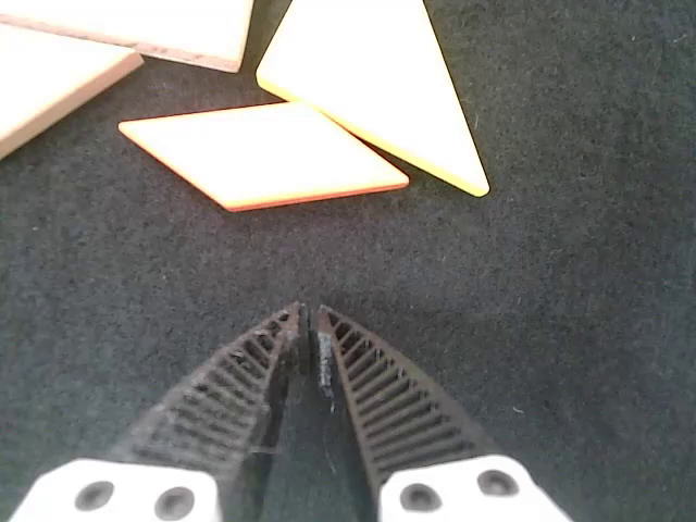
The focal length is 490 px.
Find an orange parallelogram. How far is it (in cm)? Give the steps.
Pixel: (260, 152)
Opposite edges: (258, 105), (269, 206)
Size in the image = sqrt((269 - 258)**2 + (206 - 105)**2) = 102 px
Physical size ~ 2.6 cm
Depth = focal length * physical size / size in the image = 490 * 2.6 / 102 = 12.5 cm
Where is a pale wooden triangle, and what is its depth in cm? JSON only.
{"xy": [45, 76], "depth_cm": 12.3}
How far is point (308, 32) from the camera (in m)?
0.131
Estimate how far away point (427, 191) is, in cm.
13.6
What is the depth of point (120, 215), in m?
0.129
